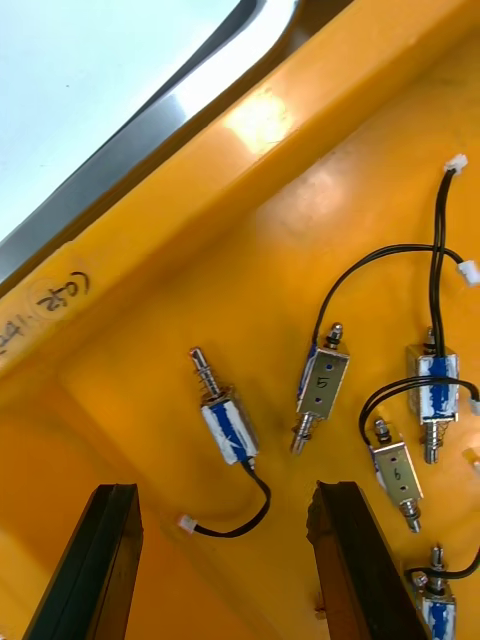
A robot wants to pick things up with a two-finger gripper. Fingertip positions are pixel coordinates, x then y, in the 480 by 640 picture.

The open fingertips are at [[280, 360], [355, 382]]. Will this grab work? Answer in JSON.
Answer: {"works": true}

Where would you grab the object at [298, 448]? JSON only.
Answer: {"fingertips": [[271, 381], [353, 399]]}

